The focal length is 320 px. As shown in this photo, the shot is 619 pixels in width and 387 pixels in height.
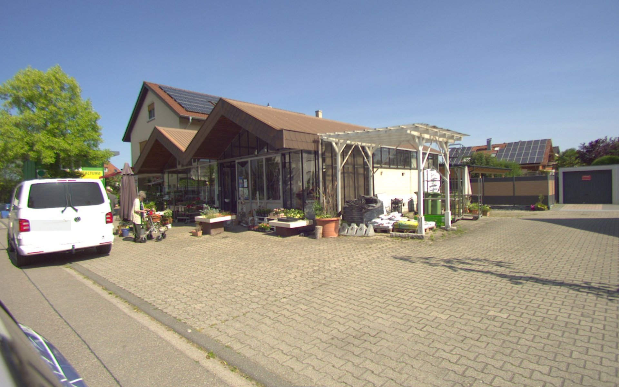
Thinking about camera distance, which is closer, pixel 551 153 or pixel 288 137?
pixel 288 137

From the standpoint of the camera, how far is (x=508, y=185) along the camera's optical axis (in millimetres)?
21233

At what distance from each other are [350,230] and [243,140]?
6.98m

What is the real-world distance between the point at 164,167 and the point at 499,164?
4048 cm

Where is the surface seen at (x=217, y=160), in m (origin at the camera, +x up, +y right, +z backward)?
(1.39, -3.93, -14.57)

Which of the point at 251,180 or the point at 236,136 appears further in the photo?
the point at 251,180

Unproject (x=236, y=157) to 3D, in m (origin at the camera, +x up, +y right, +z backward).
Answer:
(1.62, -3.23, -15.16)

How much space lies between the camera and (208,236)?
1061cm

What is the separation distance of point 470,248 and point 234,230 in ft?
25.4

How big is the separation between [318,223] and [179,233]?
517 cm

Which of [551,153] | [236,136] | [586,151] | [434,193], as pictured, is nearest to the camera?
[236,136]

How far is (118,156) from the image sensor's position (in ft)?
119

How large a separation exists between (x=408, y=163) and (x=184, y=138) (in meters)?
10.8

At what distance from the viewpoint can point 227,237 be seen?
10353 millimetres

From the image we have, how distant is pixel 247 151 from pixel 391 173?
6.61 m

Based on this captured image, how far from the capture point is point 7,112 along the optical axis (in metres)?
27.8

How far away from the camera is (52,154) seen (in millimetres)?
25340

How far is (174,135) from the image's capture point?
15.8 m

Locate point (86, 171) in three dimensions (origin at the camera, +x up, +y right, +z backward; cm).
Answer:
(219, -2383, -3513)

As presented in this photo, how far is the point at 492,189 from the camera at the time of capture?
21907 millimetres

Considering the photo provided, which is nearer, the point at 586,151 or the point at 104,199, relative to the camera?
the point at 104,199

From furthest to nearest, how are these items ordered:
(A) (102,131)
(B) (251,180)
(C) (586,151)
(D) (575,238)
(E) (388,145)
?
(C) (586,151), (A) (102,131), (B) (251,180), (E) (388,145), (D) (575,238)

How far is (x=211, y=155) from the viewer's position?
14.0 metres
